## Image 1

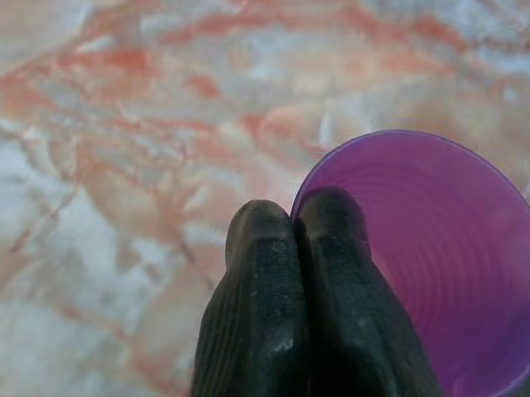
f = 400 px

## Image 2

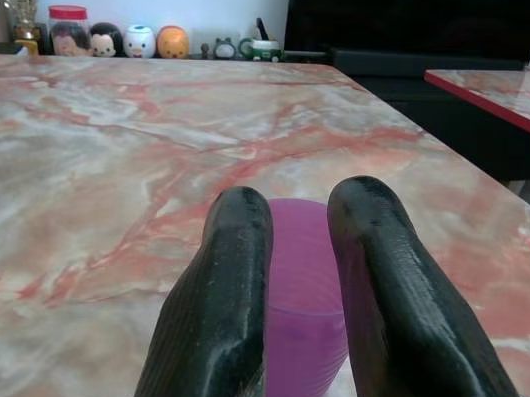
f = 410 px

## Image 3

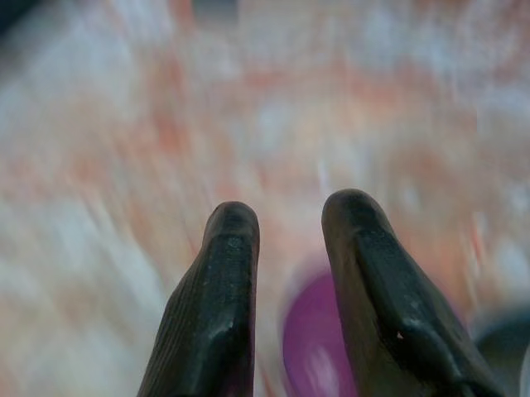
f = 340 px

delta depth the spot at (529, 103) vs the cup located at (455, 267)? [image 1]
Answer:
The distance from the camera to the spot at (529, 103) exceeds that to the cup located at (455, 267) by 0.220 m.
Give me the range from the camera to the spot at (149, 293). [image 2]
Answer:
Looking through the camera, the spot at (149, 293) is about 0.258 m away.
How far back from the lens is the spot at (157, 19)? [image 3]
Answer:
The camera is separated from the spot at (157, 19) by 0.408 m.
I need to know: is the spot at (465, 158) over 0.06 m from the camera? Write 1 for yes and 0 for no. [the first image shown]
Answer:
1
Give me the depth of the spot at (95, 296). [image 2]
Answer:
Looking through the camera, the spot at (95, 296) is about 0.254 m away.
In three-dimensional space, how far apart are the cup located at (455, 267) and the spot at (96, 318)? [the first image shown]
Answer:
The distance separating the cup located at (455, 267) and the spot at (96, 318) is roughly 0.156 m.
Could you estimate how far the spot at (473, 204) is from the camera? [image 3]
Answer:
Along the camera's viewing axis, the spot at (473, 204) is 0.283 m out.
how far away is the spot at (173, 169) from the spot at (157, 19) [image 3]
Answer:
The distance of the spot at (157, 19) from the spot at (173, 169) is about 0.244 m.
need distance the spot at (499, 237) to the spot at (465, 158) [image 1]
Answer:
The segment joining the spot at (499, 237) and the spot at (465, 158) has a length of 0.027 m.
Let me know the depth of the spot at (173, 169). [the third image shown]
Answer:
The image puts the spot at (173, 169) at a depth of 0.274 m.
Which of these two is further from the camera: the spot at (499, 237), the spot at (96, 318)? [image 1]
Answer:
Of the two, the spot at (499, 237) and the spot at (96, 318), the farther is the spot at (96, 318).
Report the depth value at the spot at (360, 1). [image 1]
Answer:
Seen from the camera, the spot at (360, 1) lies at a depth of 0.393 m.
